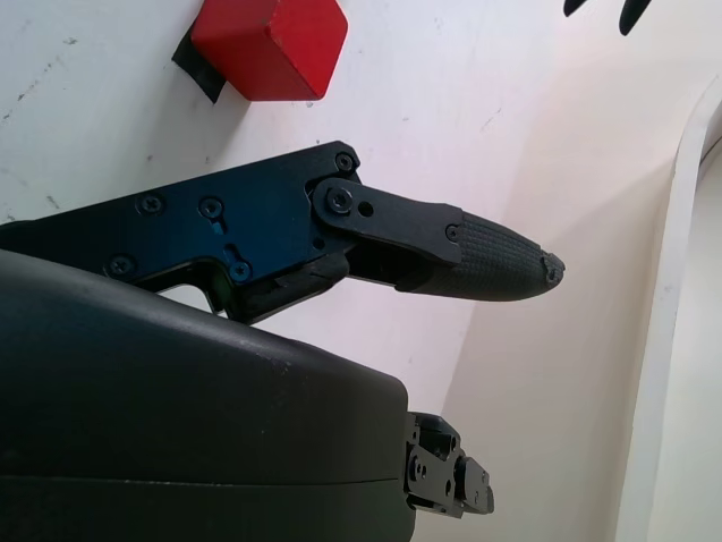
Input: Tell me the distance between the spot at (498, 158) and the red block at (272, 39). (Unit: meters) Round it.
Output: Roughly 0.51 m
Input: Let me know the depth of the spot at (498, 158). (Unit: meters) Round it.
Output: Roughly 0.63 m
Input: What depth would a depth sensor at the camera report for the red block at (272, 39), in meters? Round it.
Output: Roughly 0.18 m
Input: Depth estimate for the spot at (682, 398), please. (Unit: meters) Round it.
Output: Roughly 0.67 m
Input: How far off is the spot at (286, 37) from whoever took this picture, in meters? Round it.
Output: Roughly 0.18 m
Input: depth from camera for the spot at (707, 248)
(Unit: meters) Round it.
Output: Roughly 0.72 m
